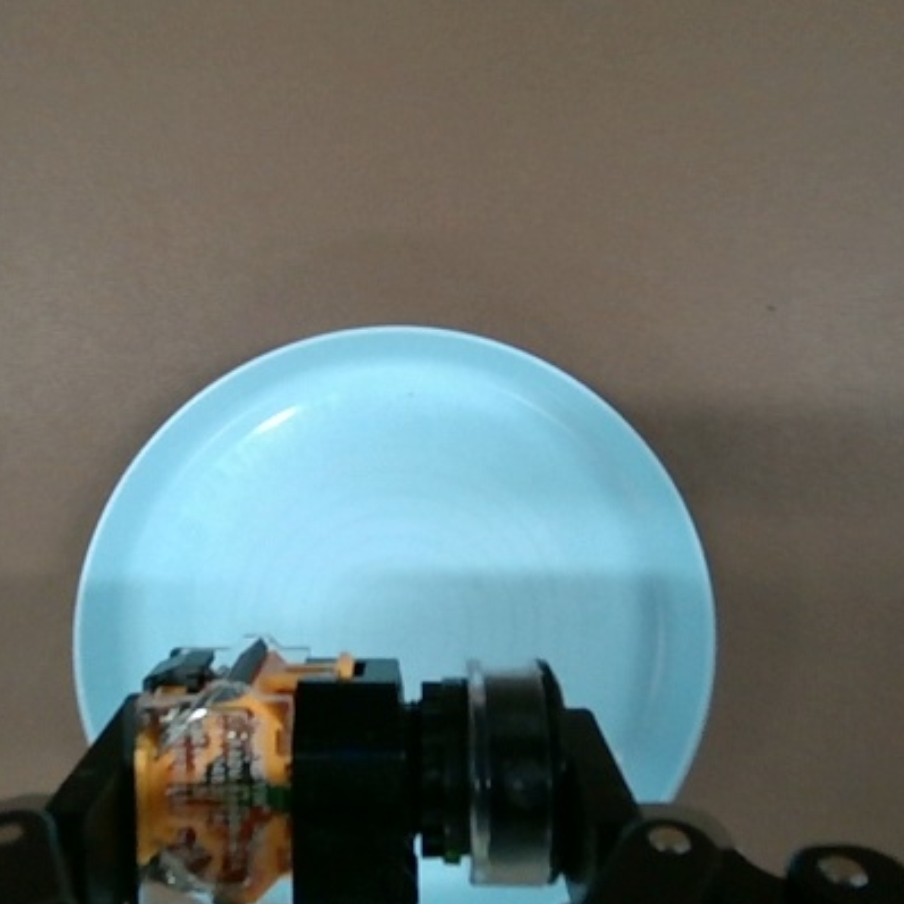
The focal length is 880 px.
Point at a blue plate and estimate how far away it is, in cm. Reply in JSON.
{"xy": [416, 496], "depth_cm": 26.7}
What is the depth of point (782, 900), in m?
0.105
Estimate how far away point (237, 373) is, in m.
0.253
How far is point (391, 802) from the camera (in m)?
0.130
